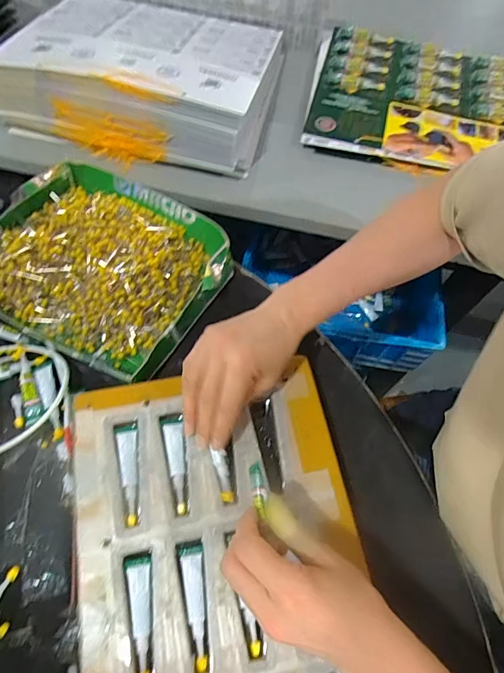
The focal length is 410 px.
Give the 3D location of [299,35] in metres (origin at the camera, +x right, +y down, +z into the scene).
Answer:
(0.080, -0.494, 0.713)

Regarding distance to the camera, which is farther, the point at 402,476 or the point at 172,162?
the point at 172,162

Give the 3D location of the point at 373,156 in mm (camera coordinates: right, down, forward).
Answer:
(176, -255, 604)

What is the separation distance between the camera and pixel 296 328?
0.356m

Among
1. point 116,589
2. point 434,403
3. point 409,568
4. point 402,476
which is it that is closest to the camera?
point 116,589

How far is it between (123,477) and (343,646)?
21.2 centimetres

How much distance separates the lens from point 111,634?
0.955 ft

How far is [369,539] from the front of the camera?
0.361 m

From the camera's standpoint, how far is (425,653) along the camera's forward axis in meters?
0.243

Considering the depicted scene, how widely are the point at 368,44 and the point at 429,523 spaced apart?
74.6 centimetres

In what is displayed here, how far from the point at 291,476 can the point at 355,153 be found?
18.67 inches

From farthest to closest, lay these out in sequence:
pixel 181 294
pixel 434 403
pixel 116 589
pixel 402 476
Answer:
1. pixel 434 403
2. pixel 181 294
3. pixel 402 476
4. pixel 116 589

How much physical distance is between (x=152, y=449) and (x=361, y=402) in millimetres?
221

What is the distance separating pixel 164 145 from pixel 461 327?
58.6 cm

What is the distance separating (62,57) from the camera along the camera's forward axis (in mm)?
529

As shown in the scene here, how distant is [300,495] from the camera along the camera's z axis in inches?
13.57

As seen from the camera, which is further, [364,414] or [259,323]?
[364,414]

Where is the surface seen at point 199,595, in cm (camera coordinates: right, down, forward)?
(-4.1, 20.4, 30.8)

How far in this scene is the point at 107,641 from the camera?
0.947ft

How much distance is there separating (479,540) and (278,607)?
0.570 feet

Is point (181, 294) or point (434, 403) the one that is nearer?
point (181, 294)

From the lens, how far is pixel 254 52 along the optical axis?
626 mm

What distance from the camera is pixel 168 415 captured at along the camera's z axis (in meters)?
0.378
